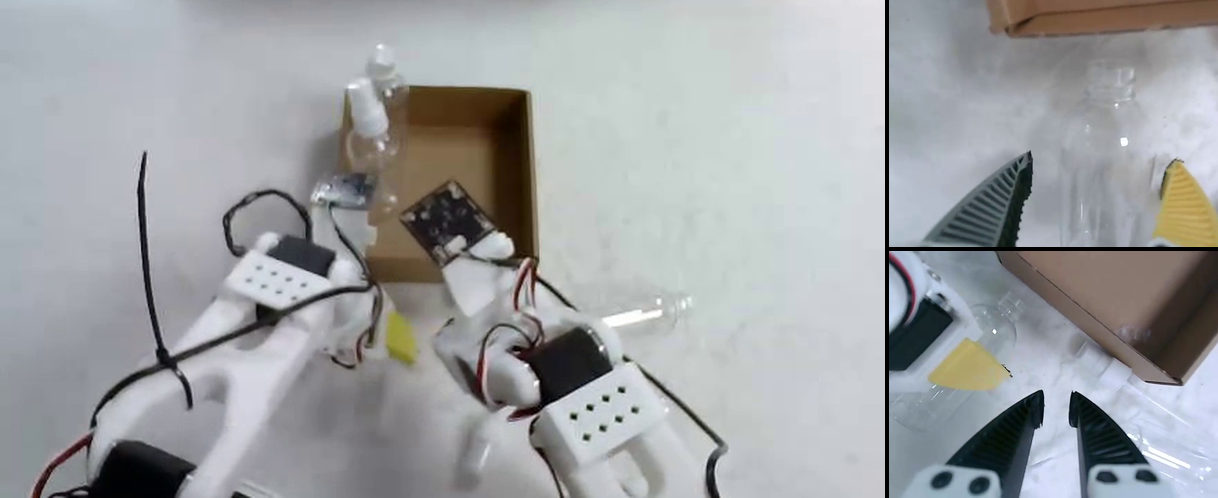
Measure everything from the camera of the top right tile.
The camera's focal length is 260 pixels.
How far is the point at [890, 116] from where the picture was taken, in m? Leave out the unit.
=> 0.130
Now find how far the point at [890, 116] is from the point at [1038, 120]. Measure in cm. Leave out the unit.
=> 7.4
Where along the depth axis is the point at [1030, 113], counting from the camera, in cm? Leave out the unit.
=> 13.3
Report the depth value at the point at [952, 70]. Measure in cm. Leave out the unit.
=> 12.3
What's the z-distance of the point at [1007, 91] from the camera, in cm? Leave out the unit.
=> 12.8
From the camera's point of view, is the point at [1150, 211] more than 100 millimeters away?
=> Yes.
